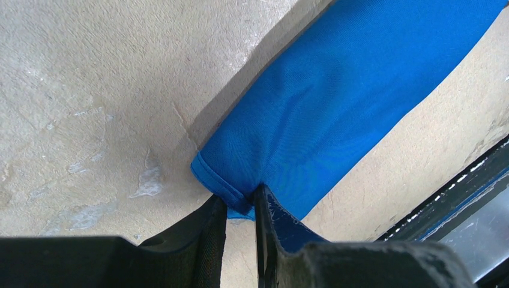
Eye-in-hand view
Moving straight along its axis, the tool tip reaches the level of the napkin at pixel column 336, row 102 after 22 millimetres.
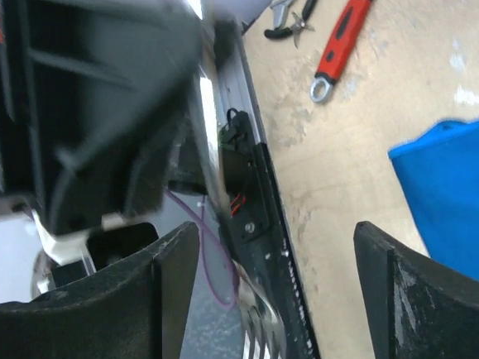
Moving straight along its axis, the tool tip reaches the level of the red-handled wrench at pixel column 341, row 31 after 329 millimetres.
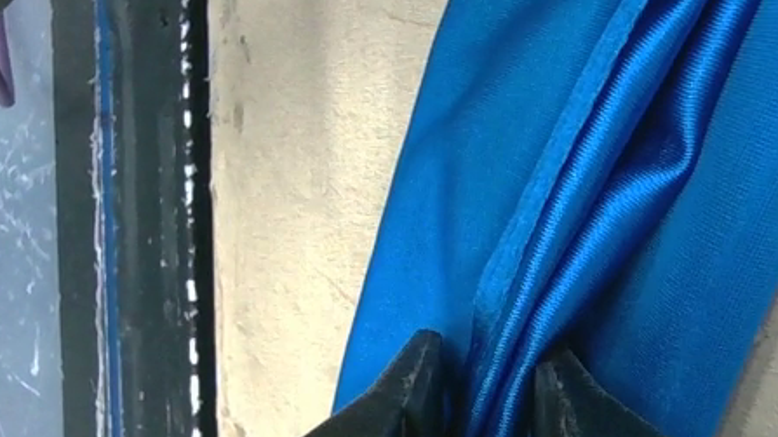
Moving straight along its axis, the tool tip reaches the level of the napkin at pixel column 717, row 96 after 14 millimetres.
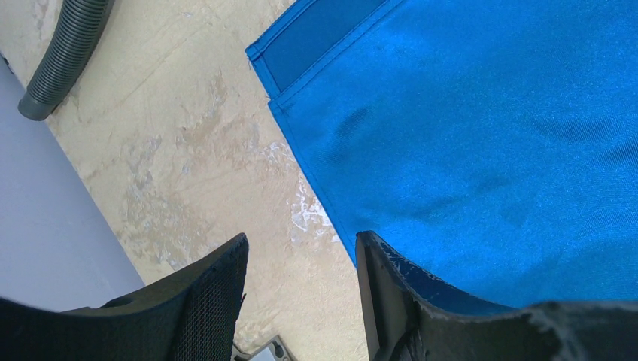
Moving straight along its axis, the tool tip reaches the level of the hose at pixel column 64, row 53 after 167 millimetres.
